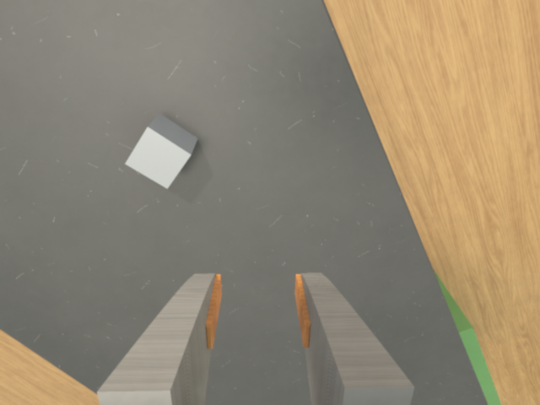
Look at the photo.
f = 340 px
1. Which is closest to the camera between the cube @ (162, 151) and the spot at (427, 338)?
(A) the spot at (427, 338) (B) the cube @ (162, 151)
(B)
2. I'd like to know the distance between the spot at (75, 41) and the cube @ (162, 151).
(A) 11.0 centimeters (B) 20.5 centimeters (C) 3.2 centimeters (D) 5.9 centimeters
(A)
3. What distance is the spot at (123, 141) from the camera at?
(A) 31.4 centimeters (B) 49.1 centimeters
(A)
4. What is the true 3D distance from the spot at (343, 97) to the spot at (427, 338)?
(A) 37.0 centimeters (B) 17.8 centimeters
(A)
5. How distant is the spot at (154, 94) from the spot at (123, 24)?
(A) 11.4 centimeters (B) 5.7 centimeters
(B)
6. Depth check: is the spot at (343, 97) in front of the spot at (405, 180) from the camera's point of view?
(A) No (B) Yes
(B)
7. How much distance separates the camera from the spot at (123, 24)?
(A) 26.6 centimeters (B) 46.7 centimeters (C) 81.9 centimeters (D) 143.7 centimeters
(A)
8. Let me check the distance from the spot at (123, 141) to the spot at (405, 180).
(A) 122.8 centimeters (B) 67.3 centimeters
(A)
